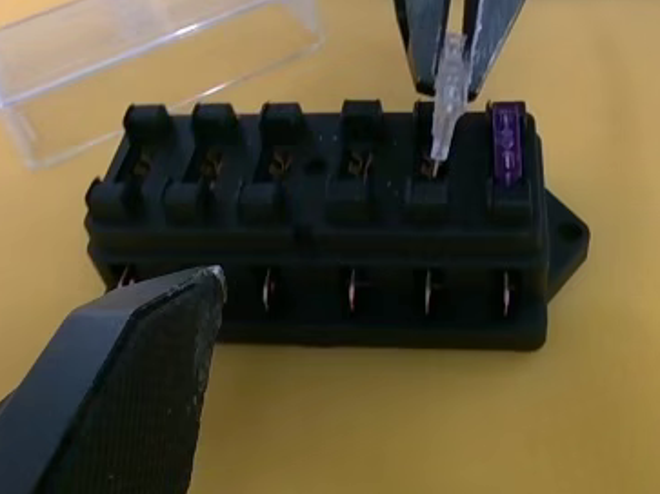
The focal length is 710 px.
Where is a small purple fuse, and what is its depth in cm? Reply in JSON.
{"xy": [504, 113], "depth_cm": 14.0}
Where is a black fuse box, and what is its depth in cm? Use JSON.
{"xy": [348, 242], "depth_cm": 14.1}
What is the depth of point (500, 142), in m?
0.139
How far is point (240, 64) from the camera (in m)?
0.218
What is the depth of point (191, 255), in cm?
14.8
